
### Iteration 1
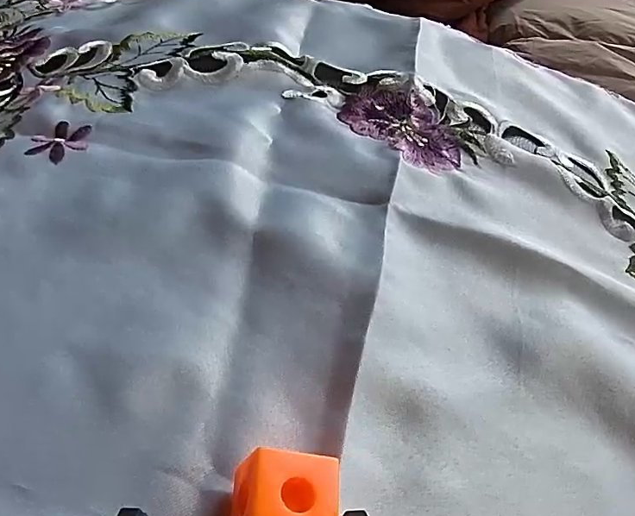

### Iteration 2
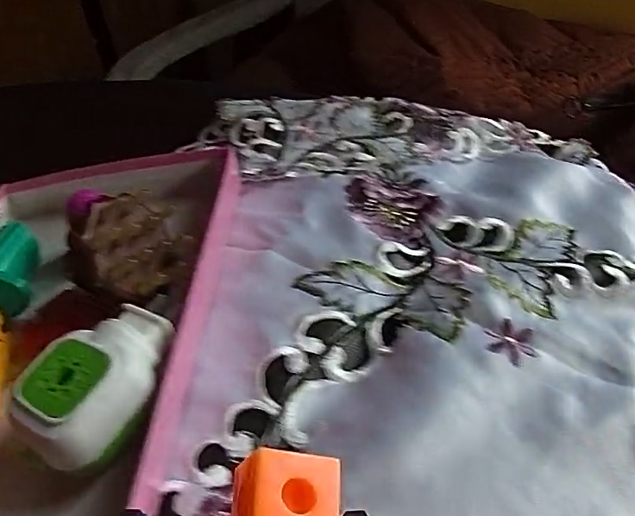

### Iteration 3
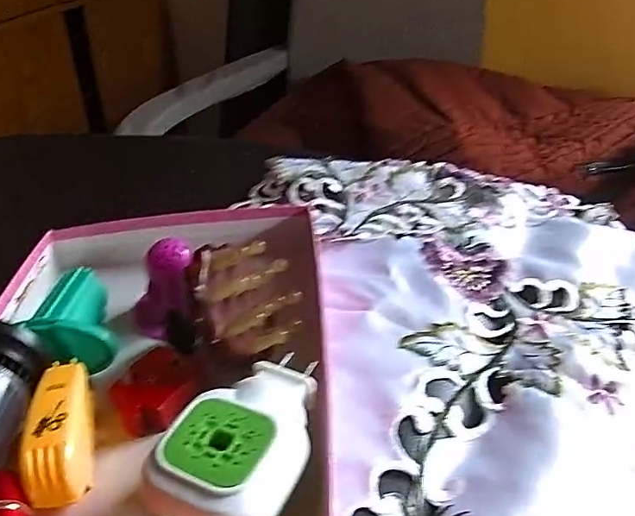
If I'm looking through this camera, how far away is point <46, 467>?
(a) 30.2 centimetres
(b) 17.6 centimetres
b
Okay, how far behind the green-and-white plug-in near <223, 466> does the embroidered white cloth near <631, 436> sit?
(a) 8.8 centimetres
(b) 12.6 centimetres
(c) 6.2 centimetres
c
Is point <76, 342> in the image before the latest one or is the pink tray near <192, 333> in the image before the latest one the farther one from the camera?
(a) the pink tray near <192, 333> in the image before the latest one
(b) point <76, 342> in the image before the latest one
a
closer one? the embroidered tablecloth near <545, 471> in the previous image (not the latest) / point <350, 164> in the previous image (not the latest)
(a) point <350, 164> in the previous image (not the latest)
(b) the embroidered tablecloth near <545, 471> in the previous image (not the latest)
b
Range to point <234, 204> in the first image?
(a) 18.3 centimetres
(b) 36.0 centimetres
a
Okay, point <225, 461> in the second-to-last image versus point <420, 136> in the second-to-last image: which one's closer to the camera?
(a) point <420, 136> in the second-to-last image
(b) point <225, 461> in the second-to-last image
b
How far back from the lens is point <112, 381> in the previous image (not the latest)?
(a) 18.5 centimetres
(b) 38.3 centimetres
a
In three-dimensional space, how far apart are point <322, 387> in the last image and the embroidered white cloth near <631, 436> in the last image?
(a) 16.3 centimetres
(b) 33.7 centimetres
a
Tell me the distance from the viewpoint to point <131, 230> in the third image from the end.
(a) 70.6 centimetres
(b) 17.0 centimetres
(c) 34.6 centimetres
b
